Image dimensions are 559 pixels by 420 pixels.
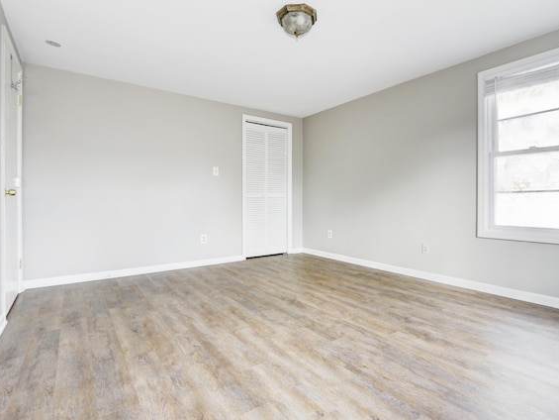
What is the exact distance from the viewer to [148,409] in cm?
136

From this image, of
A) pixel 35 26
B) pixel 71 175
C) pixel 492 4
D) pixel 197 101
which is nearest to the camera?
pixel 492 4

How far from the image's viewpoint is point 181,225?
4.18m

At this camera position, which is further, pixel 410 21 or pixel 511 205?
pixel 511 205

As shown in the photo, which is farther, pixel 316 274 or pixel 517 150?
pixel 316 274

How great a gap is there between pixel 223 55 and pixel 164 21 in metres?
0.69

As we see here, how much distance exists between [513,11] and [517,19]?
15 cm

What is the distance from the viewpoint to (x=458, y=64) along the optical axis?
315 cm

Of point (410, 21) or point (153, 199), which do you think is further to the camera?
point (153, 199)

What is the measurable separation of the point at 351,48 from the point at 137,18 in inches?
74.9

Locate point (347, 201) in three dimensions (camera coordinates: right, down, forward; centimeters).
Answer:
(106, -13, 455)

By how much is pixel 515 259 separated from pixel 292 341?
7.68 feet

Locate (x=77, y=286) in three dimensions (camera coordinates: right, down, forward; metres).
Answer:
(-2.20, 0.84, 3.32)

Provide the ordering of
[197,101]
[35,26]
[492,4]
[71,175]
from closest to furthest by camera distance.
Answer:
1. [492,4]
2. [35,26]
3. [71,175]
4. [197,101]

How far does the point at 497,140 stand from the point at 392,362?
2510mm

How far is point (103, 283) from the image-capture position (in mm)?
3437

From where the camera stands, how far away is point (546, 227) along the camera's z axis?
103 inches

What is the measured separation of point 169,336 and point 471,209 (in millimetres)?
3099

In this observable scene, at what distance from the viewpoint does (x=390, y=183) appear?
390 centimetres

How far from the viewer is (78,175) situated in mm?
3505

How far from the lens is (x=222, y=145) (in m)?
4.52

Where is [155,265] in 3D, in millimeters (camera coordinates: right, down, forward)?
(-1625, 740, 3980)

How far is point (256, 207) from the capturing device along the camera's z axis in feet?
16.2
